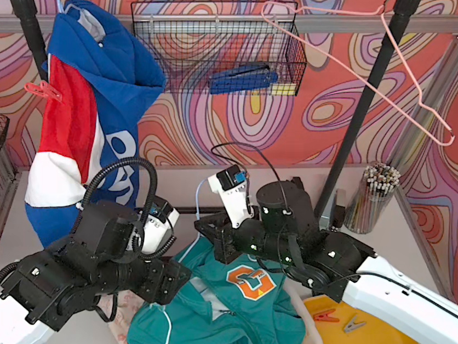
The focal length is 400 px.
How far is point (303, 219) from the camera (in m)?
0.534
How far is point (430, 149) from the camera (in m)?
1.097
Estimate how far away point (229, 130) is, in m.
1.174
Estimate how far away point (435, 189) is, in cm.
108.3
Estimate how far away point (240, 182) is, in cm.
62.0
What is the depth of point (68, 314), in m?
0.466
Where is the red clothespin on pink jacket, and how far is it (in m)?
(324, 316), 0.916 m
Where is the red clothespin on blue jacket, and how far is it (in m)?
(44, 90), 0.543 m
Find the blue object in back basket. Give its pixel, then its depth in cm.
(250, 76), 92.1 cm
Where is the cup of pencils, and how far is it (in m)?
(379, 182), 0.947 m
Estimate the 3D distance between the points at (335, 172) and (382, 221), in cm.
30.0
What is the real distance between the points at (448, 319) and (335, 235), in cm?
16.1
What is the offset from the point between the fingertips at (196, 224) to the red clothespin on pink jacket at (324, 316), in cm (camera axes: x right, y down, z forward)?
29.8, 21.9, 19.6
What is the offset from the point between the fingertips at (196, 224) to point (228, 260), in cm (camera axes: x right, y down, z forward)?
4.9, 5.4, -8.0
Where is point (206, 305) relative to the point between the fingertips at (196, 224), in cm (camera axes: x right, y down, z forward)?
1.8, 14.3, -1.2
